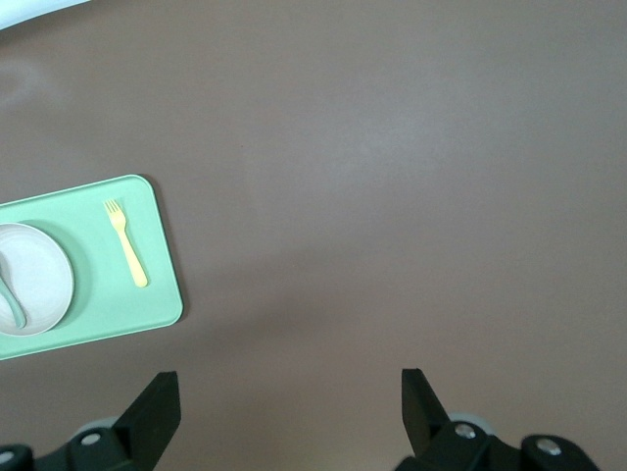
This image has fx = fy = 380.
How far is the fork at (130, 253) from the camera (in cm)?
64.7
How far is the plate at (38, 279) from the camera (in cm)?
67.0
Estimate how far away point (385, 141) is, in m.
0.614
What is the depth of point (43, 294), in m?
0.660
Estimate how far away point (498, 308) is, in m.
0.637
